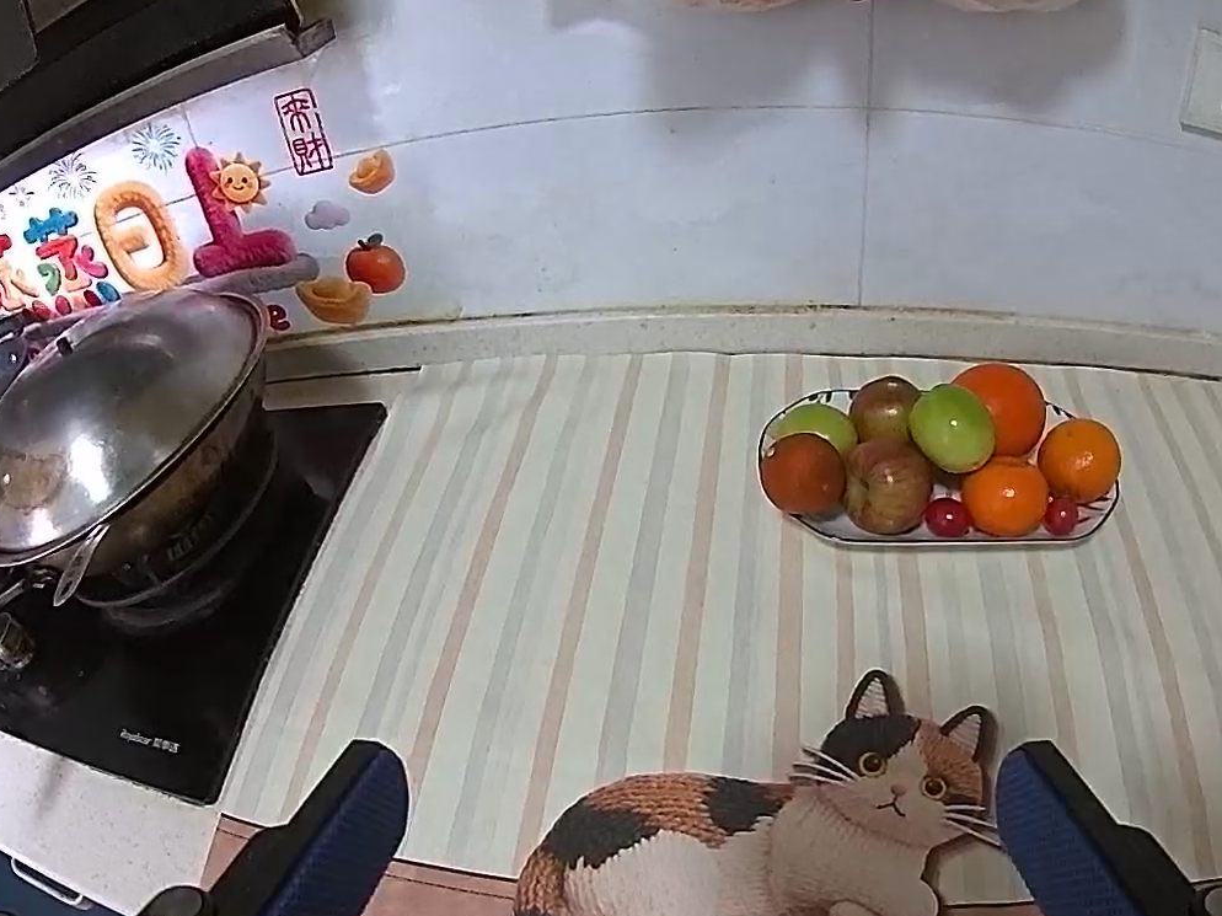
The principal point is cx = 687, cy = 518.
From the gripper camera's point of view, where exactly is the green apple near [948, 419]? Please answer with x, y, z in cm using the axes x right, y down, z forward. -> [16.6, -7.2, 47.3]
